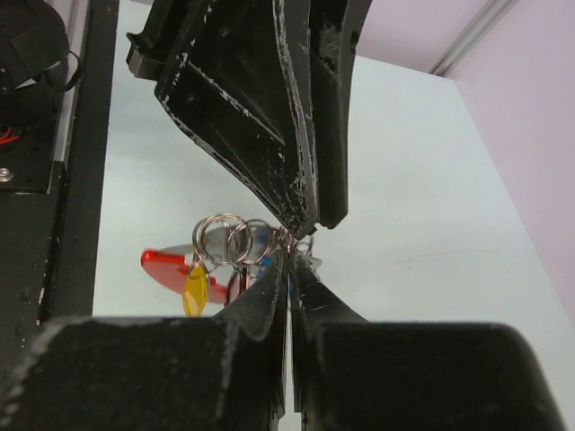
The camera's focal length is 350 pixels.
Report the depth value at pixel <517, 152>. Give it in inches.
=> 26.4
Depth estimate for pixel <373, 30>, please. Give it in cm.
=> 71.2
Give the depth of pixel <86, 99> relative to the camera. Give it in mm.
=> 437
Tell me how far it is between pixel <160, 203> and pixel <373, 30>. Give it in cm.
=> 57.4
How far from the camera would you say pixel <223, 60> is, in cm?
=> 14.7
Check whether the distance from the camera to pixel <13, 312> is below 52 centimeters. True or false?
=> True.
